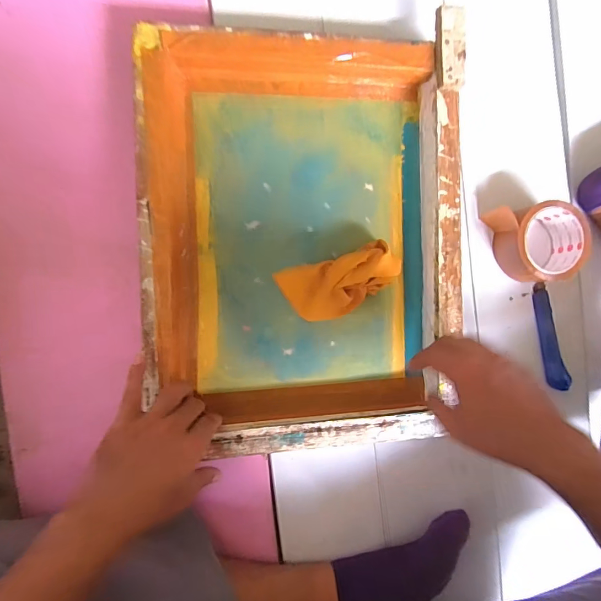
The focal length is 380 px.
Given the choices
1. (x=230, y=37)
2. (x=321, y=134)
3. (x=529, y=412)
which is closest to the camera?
(x=529, y=412)

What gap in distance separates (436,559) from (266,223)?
1.469ft

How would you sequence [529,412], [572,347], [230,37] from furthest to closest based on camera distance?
1. [572,347]
2. [230,37]
3. [529,412]

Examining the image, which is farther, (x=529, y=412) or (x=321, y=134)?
(x=321, y=134)

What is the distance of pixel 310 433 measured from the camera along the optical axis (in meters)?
0.435

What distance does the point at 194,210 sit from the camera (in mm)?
446

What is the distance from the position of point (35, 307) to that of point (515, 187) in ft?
1.926

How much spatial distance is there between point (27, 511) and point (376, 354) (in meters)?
0.428

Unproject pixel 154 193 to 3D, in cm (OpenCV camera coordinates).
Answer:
(-15.0, -10.9, 39.7)

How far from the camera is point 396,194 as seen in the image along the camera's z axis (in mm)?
484

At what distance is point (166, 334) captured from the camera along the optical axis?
0.409m

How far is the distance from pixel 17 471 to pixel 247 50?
20.43 inches

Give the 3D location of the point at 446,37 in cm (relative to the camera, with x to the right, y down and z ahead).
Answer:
(16.2, -29.0, 43.2)

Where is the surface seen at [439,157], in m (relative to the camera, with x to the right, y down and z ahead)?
(0.161, -0.165, 0.450)

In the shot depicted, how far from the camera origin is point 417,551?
46.1cm

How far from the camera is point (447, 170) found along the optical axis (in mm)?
451

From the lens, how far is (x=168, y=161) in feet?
1.338

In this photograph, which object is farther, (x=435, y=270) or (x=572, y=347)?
(x=572, y=347)

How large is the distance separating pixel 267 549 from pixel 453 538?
8.84 inches

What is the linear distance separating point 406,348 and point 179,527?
338 millimetres

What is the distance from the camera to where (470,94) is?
1.830 ft

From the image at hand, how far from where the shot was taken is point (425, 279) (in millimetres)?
482
